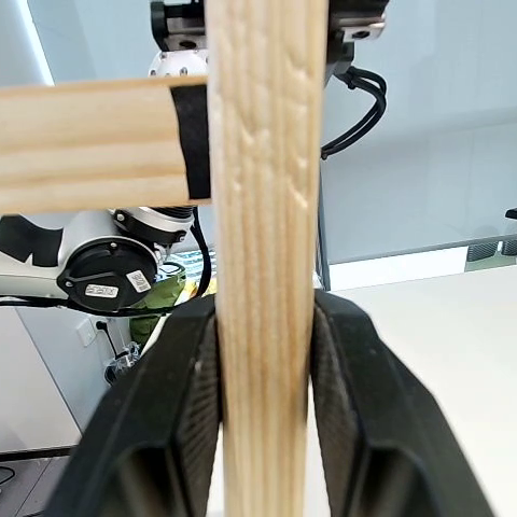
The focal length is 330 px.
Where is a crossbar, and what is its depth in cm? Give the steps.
Pixel: (52, 145)
Opposite edges: (61, 85), (67, 210)
Span in pixels = sqrt((67 - 61)^2 + (210 - 85)^2) = 125 px
Physical span ≈ 3.0 cm
Distance = focal length * physical span / span in pixels = 330 * 3.0 / 125 = 7.9 cm
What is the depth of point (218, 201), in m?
0.073
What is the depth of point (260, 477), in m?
0.088
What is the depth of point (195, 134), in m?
0.081
